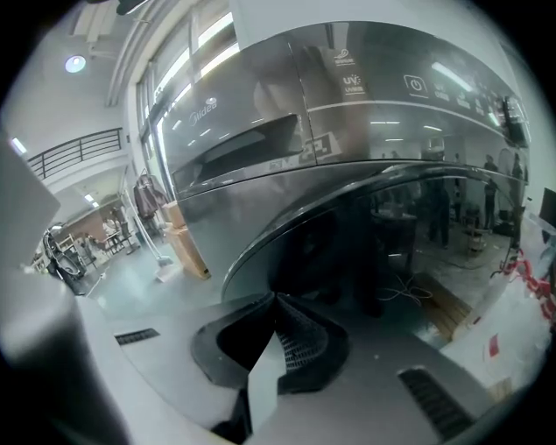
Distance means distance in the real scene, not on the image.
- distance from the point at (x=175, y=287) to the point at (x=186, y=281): 130 millimetres
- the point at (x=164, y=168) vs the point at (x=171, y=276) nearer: The point at (x=171, y=276)
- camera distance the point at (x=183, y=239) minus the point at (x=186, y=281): -141 millimetres
